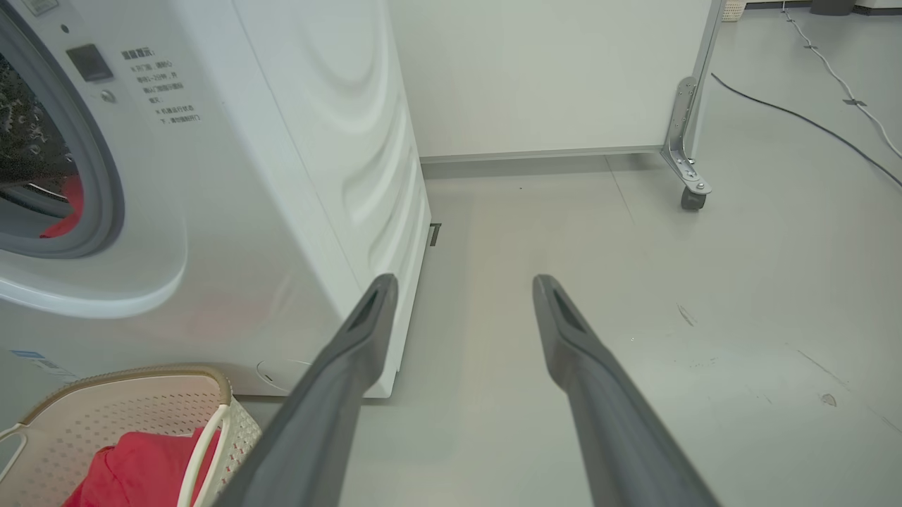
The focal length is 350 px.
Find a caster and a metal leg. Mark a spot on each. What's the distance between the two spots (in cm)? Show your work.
Caster: at (693, 199), depth: about 71.3 cm
Metal leg: at (681, 163), depth: about 77.9 cm
Offset in the image plane: about 10.2 cm
Depth offset = 77.9 - 71.3 = 6.6 cm
Distance = sqrt(offset in the image plane^2 + depth offset^2) = sqrt(10.2^2 + 6.6^2) = 12.1 cm
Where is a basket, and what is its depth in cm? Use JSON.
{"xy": [164, 400], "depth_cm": 45.7}
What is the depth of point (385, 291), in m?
0.102
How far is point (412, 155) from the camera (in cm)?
67.2
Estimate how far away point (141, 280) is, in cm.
36.1
